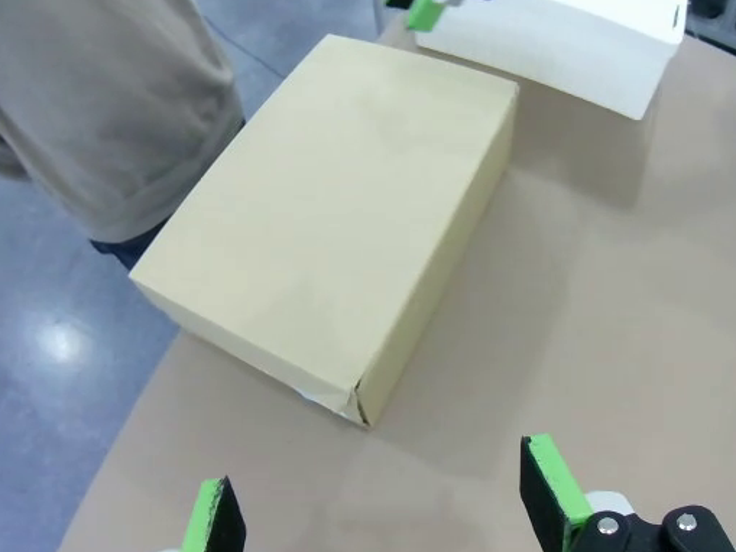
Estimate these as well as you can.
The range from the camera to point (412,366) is 47.8 cm.
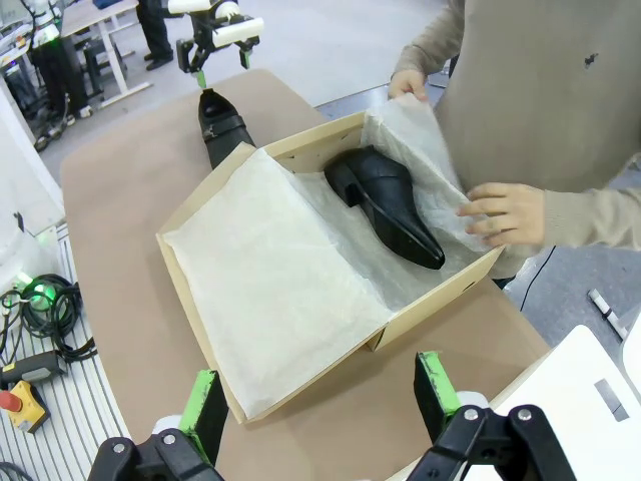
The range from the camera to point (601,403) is 31.1 cm.
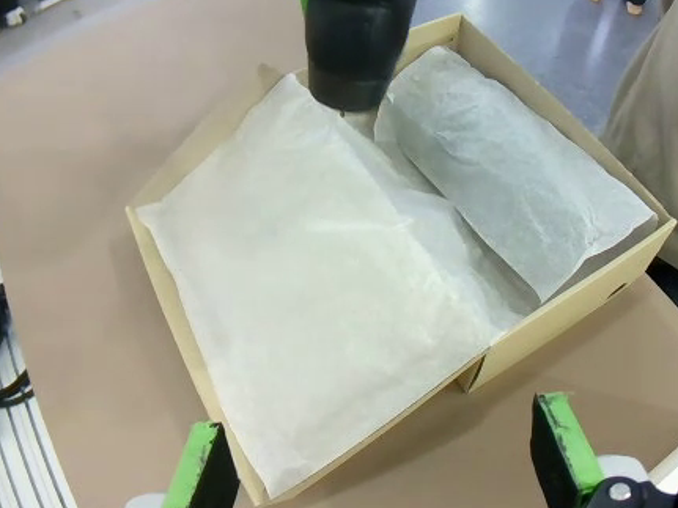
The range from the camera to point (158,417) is 51.8 cm.
